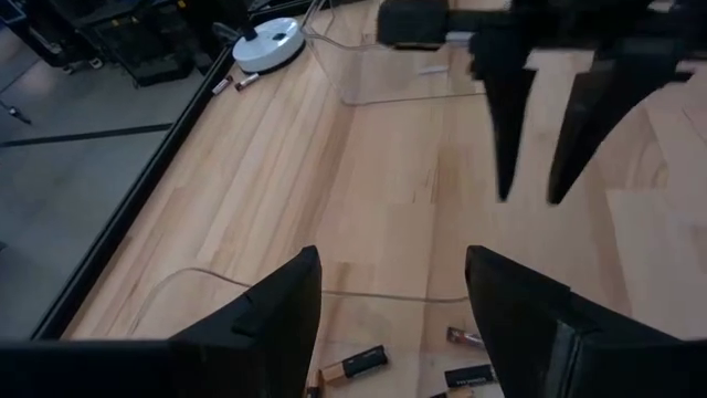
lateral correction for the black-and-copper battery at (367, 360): left by 2 mm
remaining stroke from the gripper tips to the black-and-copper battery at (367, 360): 108 mm
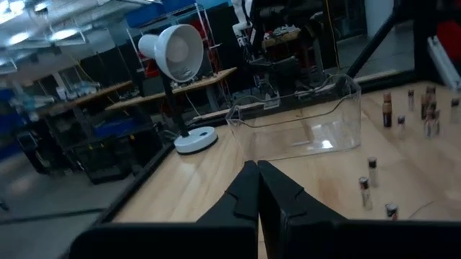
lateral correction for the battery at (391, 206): right by 153 mm
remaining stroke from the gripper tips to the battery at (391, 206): 100 mm
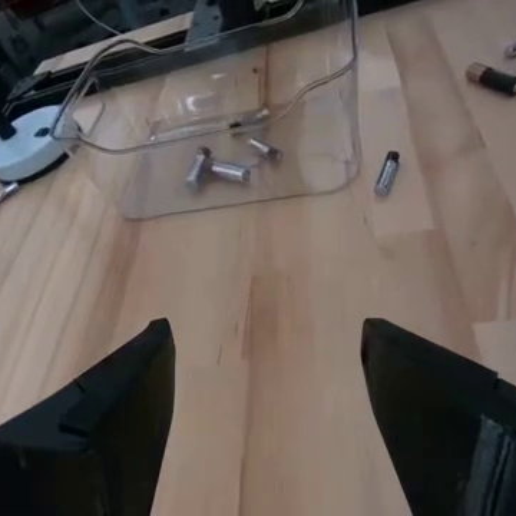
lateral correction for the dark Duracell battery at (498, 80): right by 226 mm
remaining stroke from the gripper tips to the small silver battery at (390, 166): 278 mm
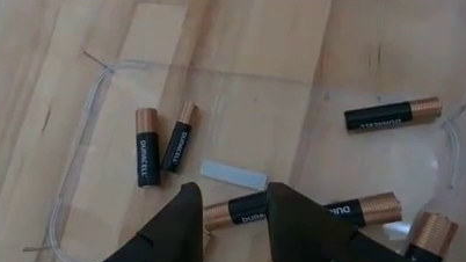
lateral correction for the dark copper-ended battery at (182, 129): left by 17 mm
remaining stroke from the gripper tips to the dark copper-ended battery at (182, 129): 119 mm
